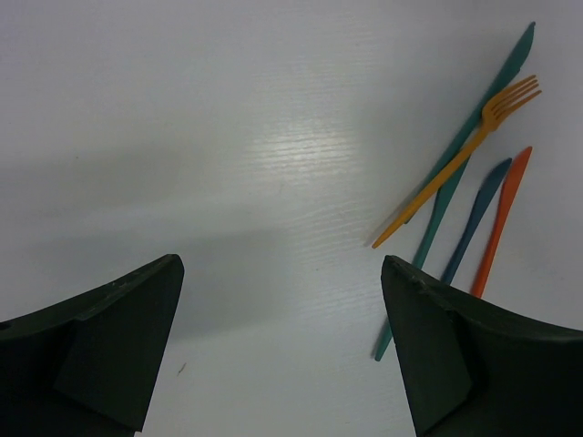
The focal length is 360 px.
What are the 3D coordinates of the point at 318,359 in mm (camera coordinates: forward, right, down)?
(281, 19, 108)

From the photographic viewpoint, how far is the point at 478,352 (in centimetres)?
7.3

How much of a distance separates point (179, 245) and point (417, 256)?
0.600 ft

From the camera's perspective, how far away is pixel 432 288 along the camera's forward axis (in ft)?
0.339

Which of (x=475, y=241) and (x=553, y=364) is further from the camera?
(x=475, y=241)

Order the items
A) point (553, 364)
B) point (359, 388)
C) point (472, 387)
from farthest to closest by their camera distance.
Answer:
point (359, 388) → point (472, 387) → point (553, 364)

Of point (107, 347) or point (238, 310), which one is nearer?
point (107, 347)

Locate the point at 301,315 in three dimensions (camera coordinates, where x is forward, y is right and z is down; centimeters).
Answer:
(27.2, 0.5, 7.0)

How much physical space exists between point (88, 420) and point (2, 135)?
210 millimetres

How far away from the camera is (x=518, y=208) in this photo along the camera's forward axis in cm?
29.8

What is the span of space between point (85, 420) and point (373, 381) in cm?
25.7

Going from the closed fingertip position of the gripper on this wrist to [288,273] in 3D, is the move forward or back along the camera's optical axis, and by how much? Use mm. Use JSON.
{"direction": "forward", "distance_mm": 116}

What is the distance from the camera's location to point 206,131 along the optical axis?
239 mm

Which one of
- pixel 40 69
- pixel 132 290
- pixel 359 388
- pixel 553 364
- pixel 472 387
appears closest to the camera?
pixel 553 364

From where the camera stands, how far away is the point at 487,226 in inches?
11.60

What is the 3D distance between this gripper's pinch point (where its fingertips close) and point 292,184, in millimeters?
115

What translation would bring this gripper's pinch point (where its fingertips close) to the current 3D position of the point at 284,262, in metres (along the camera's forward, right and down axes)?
(0.114, -0.001, 0.013)

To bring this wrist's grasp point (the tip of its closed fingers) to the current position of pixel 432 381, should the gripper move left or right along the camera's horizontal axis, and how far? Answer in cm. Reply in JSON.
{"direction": "right", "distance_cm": 4.4}

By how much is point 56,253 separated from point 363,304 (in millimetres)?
221

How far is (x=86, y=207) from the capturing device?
0.757 ft

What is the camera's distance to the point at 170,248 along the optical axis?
0.245 m

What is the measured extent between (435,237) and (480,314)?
0.214m

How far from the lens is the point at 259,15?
0.234 metres

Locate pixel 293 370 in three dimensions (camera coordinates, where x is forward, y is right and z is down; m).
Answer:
(0.279, 0.000, 0.116)

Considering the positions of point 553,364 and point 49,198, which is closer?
point 553,364

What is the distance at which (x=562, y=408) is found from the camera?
0.180 feet

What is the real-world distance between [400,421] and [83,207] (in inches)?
11.98
